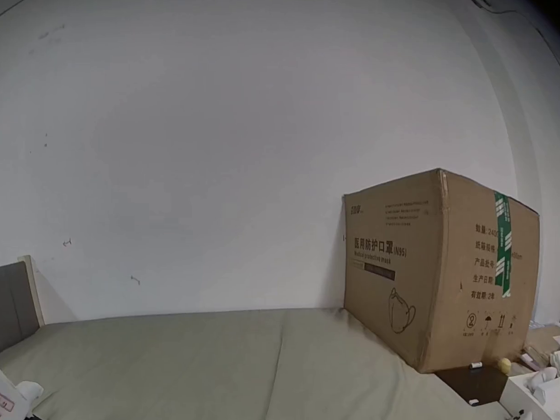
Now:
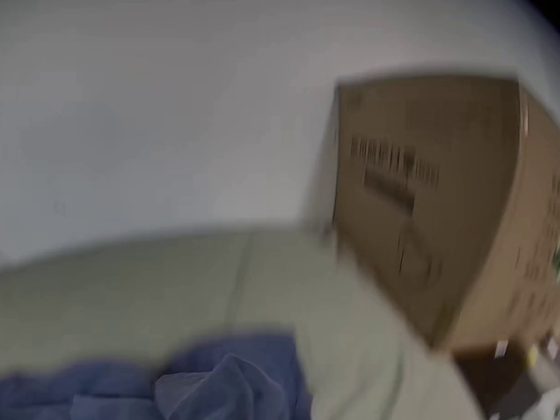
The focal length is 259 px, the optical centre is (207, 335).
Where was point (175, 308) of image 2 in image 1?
[241, 349]
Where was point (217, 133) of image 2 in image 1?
[261, 238]
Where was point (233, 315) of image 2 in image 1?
[283, 352]
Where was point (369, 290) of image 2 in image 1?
[371, 339]
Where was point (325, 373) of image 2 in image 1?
[347, 376]
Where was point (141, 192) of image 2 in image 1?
[203, 278]
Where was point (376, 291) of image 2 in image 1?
[377, 340]
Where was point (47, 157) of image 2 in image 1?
[133, 238]
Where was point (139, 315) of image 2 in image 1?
[216, 352]
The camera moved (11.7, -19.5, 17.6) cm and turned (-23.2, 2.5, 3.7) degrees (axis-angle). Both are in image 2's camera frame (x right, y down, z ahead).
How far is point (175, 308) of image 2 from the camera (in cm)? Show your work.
Same point in image 1: (241, 349)
Lens distortion: small
With the camera's turn undone = (241, 349) rotated by (23.2, -2.5, -3.7) degrees = (229, 238)
Disparity in y = 238 − 308 = -70 px
Pixels from centre = 238 − 335 = -97 px
Depth = (focal length × move down − pixels from centre × move ahead) ÷ disparity = (259 × (-19.5) − (-97) × 17.6) ÷ (-70) = (-5050.5 − (-1707.2)) ÷ (-70) = -3343.3 ÷ (-70) = 47.8 cm
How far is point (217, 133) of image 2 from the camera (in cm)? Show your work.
Same point in image 1: (261, 238)
Lens distortion: too large to triangulate
Depth ≈ 59.1 cm
